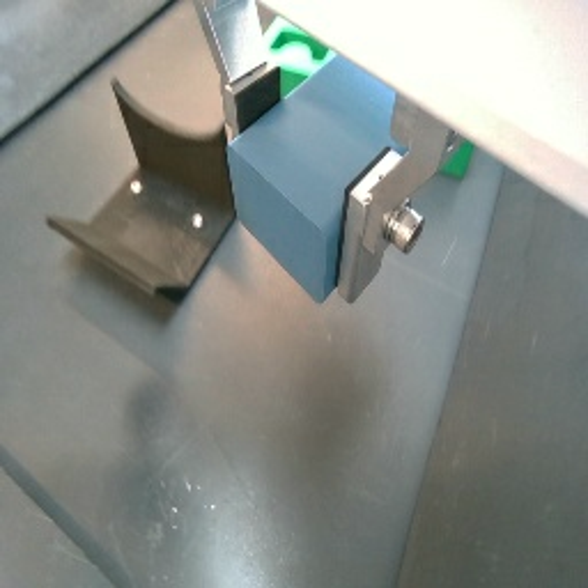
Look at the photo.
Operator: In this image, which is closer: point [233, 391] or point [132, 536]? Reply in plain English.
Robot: point [132, 536]
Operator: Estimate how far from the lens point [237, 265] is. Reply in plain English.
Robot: Around 311 mm.
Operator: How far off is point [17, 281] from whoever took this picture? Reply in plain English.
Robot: Maybe 314 mm.
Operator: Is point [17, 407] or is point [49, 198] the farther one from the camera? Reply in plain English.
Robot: Point [49, 198] sits farther back.
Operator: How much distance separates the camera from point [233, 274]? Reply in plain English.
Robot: 307 mm from the camera.
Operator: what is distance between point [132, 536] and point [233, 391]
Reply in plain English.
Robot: About 91 mm, straight-line.
